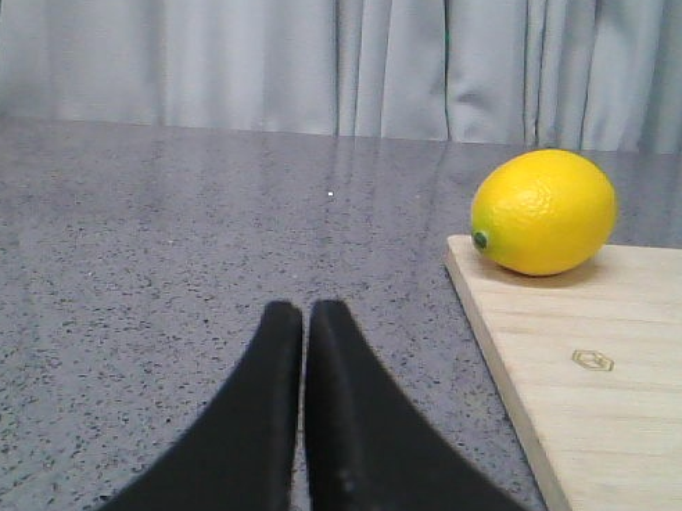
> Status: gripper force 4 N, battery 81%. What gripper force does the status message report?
The reported gripper force is 4 N.
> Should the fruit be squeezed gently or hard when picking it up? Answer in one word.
Gently
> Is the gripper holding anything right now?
No, the gripper isn't holding anything.
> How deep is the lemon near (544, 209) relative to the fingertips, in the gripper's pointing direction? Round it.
0.22 meters
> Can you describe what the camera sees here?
A yellow lemon rests near the corner of a pale wooden board on a dark, speckled surface. Light grey curtains hang in the background. The dark tips of a gripper reach in from the bottom of the picture.
